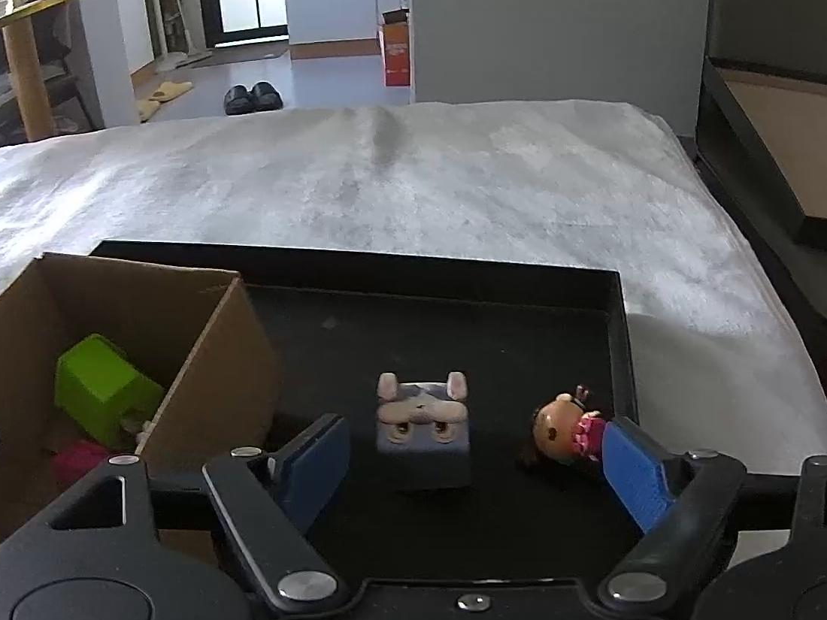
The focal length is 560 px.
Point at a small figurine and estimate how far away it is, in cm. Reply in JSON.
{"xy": [422, 440], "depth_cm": 23.4}
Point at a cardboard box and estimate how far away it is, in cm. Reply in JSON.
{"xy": [214, 406], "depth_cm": 20.2}
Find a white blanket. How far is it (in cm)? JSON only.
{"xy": [577, 182], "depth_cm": 49.0}
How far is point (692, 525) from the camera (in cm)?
6.8
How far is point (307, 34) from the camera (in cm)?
239.9
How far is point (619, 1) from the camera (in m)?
1.322
